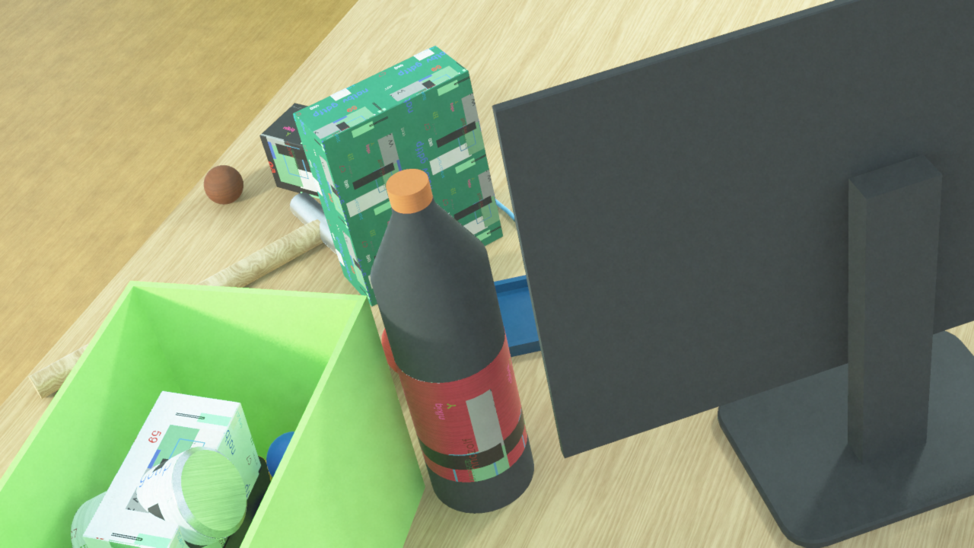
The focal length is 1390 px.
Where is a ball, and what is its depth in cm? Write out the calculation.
Location: (223, 184)
Endpoints: (204, 184), (243, 184)
Span in pixels = 243 - 204 = 39 px
Real span ≈ 4.1 cm
Distance = focal length * real span / span in pixels = 1390 * 4.1 / 39 = 146.1 cm
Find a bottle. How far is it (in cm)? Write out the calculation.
Location: (450, 351)
Endpoints: (394, 356), (503, 324)
Span in pixels = sqrt((503 - 394)^2 + (356 - 324)^2) = 114 px
Real span ≈ 8.5 cm
Distance = focal length * real span / span in pixels = 1390 * 8.5 / 114 = 103.6 cm
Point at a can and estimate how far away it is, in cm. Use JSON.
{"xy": [185, 498], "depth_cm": 93.3}
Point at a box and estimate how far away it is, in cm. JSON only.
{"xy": [389, 140], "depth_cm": 125.6}
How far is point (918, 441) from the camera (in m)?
1.095
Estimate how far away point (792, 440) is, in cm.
112.4
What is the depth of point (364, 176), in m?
1.261
